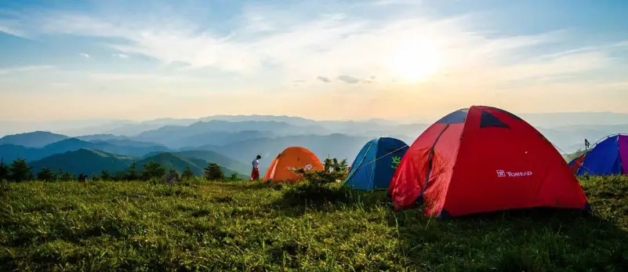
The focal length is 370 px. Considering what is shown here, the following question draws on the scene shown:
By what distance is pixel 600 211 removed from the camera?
9.21 m

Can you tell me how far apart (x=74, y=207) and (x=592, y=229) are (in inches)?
483

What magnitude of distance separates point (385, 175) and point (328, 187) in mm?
4386

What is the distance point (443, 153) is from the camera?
32.7ft

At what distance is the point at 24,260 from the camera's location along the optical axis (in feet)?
20.0

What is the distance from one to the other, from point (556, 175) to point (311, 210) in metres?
6.22

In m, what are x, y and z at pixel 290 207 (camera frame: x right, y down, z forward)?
(-0.67, 2.05, 10.57)

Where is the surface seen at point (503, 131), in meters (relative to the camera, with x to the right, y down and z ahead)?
(4.98, -0.12, 9.68)

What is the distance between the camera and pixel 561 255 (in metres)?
5.85

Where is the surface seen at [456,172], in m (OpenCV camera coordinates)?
(3.52, 0.89, 9.10)

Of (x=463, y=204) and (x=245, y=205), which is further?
(x=245, y=205)

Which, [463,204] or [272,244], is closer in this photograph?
[272,244]

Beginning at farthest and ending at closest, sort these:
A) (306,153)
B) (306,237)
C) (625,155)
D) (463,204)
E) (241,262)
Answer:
(306,153) > (625,155) > (463,204) > (306,237) > (241,262)

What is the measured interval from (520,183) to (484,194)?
1.00 meters

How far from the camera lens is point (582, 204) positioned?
8.88 meters

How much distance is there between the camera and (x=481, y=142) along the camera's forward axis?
948 cm

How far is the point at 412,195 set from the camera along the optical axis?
10.5m

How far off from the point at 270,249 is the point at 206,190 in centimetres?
814

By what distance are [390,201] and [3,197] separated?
11.4 meters

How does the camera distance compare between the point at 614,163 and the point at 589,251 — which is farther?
the point at 614,163

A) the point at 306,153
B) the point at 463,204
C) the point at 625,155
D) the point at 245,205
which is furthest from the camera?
the point at 306,153

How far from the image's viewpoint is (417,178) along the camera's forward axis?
1070 cm

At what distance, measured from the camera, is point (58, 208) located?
941 centimetres
